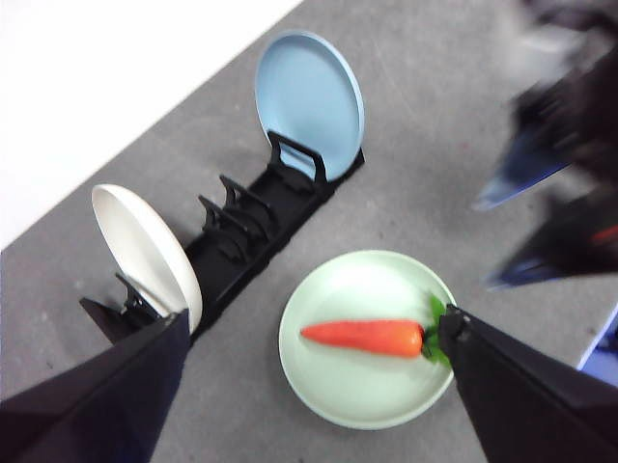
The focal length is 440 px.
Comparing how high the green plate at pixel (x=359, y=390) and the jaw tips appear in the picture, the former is lower.
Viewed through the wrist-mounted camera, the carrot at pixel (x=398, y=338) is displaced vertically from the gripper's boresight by 18.9 cm down.
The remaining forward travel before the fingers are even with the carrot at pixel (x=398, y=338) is 27.1 cm.
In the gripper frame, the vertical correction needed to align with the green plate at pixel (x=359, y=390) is 24.6 cm down.
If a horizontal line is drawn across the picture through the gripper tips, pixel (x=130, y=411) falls below it.
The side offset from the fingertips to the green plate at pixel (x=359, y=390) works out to 4.6 cm right.
